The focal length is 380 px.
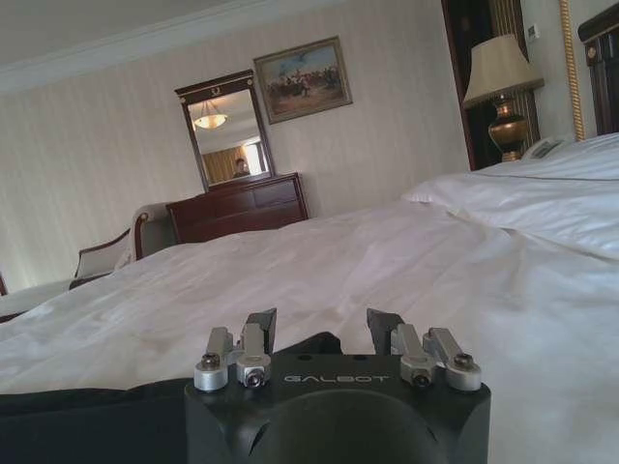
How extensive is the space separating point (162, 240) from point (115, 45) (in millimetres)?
1908

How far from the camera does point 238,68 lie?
350.5cm

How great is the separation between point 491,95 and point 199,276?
6.694 feet

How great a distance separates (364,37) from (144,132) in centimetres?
224.6

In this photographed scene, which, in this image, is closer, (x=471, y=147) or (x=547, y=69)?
(x=547, y=69)

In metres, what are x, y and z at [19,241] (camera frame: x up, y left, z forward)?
(-0.063, 2.920, 3.840)

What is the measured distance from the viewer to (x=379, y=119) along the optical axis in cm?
352.1

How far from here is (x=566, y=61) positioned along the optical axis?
194.7 cm

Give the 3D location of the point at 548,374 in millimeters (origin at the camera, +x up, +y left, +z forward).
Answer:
(-96, -168, 259)

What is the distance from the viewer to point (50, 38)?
10.594 feet

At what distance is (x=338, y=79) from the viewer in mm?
3478

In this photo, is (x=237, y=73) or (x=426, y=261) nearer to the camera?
(x=426, y=261)

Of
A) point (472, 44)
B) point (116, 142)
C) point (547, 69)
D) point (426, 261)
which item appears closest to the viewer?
point (426, 261)

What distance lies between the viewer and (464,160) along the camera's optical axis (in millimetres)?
3534

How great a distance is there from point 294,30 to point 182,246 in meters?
2.672

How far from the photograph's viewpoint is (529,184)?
82.3 centimetres

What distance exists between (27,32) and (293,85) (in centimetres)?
221.8

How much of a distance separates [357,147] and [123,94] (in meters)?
2.284

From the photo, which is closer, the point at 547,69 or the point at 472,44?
the point at 547,69

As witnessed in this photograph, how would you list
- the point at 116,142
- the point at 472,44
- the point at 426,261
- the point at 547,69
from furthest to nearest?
the point at 116,142
the point at 472,44
the point at 547,69
the point at 426,261

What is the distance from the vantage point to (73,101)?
3.611 meters

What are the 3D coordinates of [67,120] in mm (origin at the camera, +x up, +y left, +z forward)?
(1116, 2308, 3642)

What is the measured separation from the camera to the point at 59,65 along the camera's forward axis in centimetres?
355.4
